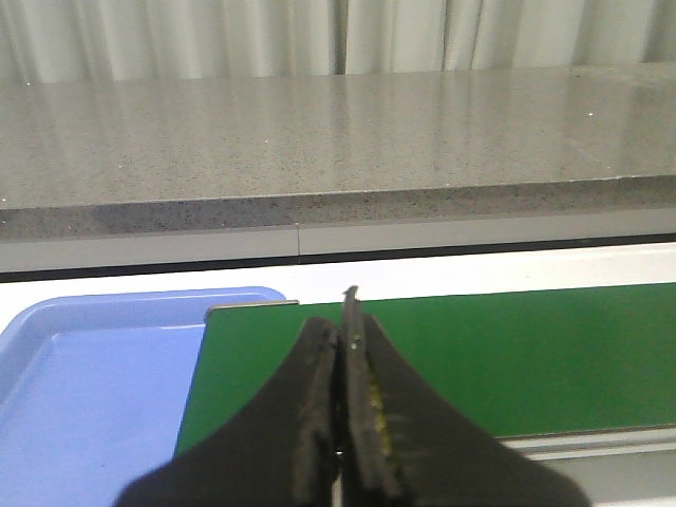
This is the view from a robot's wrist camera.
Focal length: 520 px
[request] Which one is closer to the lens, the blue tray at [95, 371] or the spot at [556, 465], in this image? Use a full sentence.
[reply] Comparing how far the blue tray at [95, 371] and the spot at [556, 465] are from the camera, the nearer is the spot at [556, 465].
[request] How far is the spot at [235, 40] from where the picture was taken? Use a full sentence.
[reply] The spot at [235, 40] sits 109.5 cm from the camera.
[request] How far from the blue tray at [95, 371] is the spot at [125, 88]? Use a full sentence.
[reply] The vector from the spot at [125, 88] to the blue tray at [95, 371] has a length of 75.6 cm.
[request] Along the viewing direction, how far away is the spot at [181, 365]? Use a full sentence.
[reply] The spot at [181, 365] has a depth from the camera of 47.8 cm.
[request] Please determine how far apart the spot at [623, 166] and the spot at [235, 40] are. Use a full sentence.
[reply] Between the spot at [623, 166] and the spot at [235, 40], the distance is 80.0 cm.
